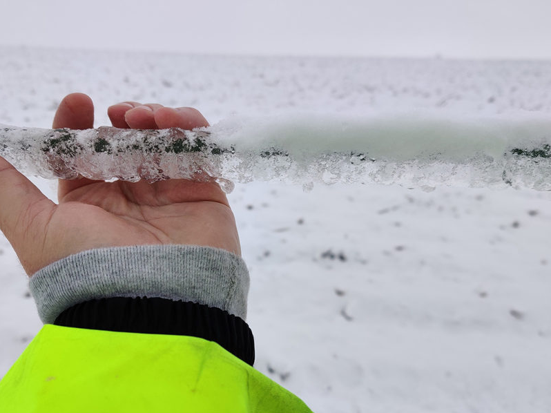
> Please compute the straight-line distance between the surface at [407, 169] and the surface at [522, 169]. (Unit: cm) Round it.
About 6 centimetres.
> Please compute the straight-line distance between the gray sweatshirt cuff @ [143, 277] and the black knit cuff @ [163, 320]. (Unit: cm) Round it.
About 3 centimetres.
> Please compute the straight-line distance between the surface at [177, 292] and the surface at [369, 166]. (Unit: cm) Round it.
About 12 centimetres.
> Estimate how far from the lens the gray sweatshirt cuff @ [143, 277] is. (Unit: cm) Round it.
23 centimetres from the camera.
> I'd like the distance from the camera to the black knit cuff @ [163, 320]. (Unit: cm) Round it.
The depth is 21 centimetres.
